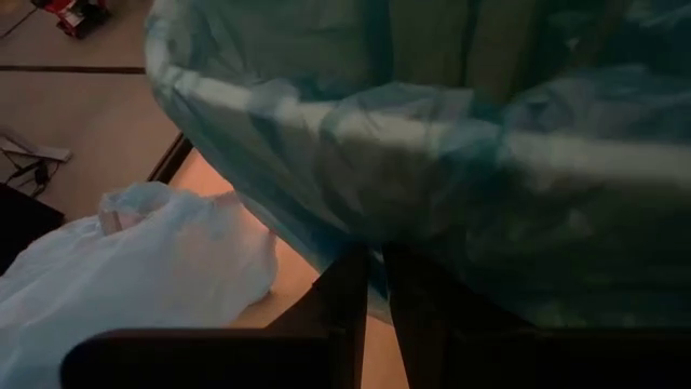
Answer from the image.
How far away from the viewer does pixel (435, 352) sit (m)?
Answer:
0.066m
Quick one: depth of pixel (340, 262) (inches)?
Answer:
3.5in
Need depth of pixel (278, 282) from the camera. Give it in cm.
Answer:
35.3cm
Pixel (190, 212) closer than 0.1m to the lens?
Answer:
No
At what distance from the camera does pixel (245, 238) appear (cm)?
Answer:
29.6cm
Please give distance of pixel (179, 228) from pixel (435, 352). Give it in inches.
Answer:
9.0in
